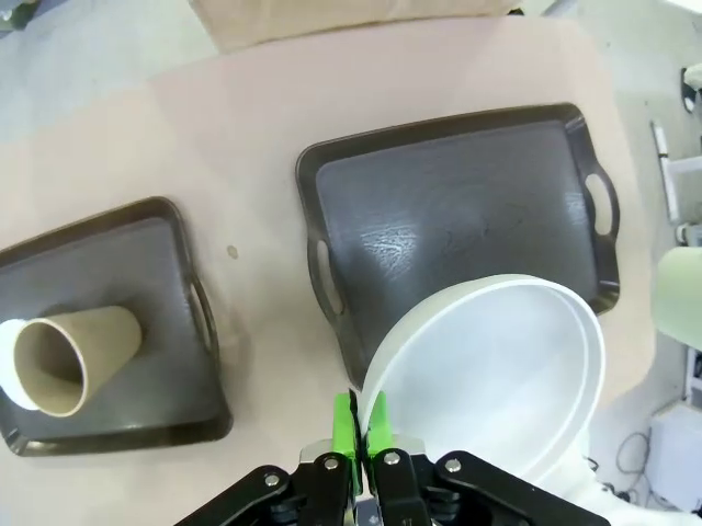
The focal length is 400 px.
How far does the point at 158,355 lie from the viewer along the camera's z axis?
42.0cm

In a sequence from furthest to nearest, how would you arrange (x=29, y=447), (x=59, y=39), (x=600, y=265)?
(x=59, y=39), (x=600, y=265), (x=29, y=447)

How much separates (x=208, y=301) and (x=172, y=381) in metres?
0.11

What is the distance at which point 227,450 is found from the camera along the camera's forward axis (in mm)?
448

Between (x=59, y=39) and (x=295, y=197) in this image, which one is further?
(x=59, y=39)

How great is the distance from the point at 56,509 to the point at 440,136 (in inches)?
29.90

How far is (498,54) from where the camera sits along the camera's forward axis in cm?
48.3

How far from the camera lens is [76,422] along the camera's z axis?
0.40 m

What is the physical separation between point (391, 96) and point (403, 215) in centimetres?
14.9

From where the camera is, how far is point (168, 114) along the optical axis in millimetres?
405

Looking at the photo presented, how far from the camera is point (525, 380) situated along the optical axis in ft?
0.54

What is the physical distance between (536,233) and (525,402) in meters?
0.40

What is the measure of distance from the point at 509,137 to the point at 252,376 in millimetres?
451

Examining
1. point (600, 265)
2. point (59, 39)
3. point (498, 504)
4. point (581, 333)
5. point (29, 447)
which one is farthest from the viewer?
point (59, 39)

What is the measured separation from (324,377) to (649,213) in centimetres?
163.2

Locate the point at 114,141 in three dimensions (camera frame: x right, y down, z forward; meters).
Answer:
(-0.269, -0.151, 0.394)

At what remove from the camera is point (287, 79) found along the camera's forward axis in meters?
0.43

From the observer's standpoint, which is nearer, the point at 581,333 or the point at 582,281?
the point at 581,333

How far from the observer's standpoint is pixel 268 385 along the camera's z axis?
0.45m

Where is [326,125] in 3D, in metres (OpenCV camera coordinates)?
(-0.022, -0.170, 0.443)

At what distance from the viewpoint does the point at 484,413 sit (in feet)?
0.55

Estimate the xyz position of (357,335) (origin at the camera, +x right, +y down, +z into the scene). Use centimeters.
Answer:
(1.4, 7.6, 46.4)

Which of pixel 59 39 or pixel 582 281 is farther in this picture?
pixel 59 39
